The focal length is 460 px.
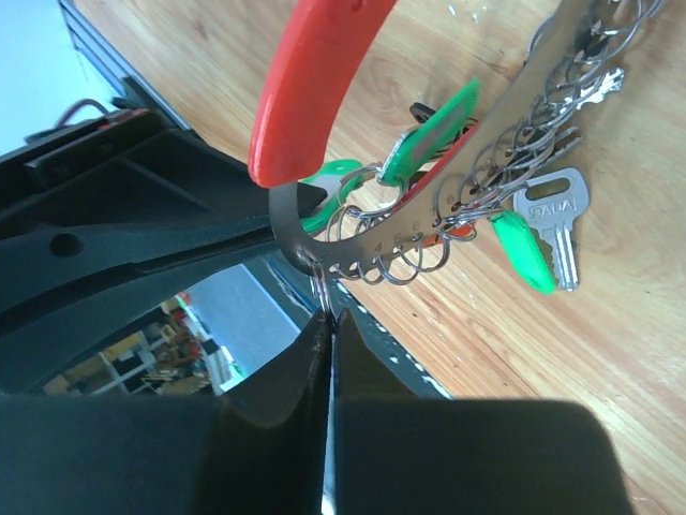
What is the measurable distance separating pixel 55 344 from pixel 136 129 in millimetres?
84

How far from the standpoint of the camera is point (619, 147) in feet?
0.47

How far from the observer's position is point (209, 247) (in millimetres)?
156

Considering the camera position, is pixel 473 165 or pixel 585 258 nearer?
pixel 473 165

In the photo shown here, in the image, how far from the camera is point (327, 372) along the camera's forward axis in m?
0.10

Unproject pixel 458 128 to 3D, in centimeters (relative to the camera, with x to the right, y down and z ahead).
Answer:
(4.0, -4.4, 15.7)

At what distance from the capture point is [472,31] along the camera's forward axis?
166mm

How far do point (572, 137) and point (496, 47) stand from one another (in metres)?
0.04

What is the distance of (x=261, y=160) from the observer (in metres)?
0.10

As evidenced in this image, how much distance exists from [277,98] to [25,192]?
12.3 cm

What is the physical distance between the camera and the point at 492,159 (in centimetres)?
13.5

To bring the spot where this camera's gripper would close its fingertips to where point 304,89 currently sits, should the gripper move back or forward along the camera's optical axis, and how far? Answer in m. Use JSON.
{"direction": "back", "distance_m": 0.060}

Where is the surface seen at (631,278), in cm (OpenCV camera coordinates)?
(10.3, 0.7, 16.1)

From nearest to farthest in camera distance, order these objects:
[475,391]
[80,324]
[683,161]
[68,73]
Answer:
[683,161]
[80,324]
[475,391]
[68,73]

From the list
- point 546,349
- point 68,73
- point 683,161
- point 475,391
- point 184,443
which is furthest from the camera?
point 68,73

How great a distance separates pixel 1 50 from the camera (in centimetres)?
61.3

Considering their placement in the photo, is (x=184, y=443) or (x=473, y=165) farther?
(x=473, y=165)

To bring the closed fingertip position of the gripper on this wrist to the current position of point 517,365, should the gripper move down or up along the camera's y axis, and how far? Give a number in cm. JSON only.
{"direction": "down", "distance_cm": 3.6}

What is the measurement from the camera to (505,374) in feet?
0.79

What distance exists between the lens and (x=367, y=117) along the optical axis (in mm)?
234

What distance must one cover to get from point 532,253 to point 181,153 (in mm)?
142

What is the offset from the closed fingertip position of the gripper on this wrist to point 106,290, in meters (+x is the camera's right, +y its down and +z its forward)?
(-0.076, -0.008, 0.005)

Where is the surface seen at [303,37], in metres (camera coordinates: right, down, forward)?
(-0.007, -0.039, 0.082)

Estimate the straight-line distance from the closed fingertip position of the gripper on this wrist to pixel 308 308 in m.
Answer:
0.26

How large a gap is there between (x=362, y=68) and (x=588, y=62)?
11.5cm

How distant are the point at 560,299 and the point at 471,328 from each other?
2.51 inches
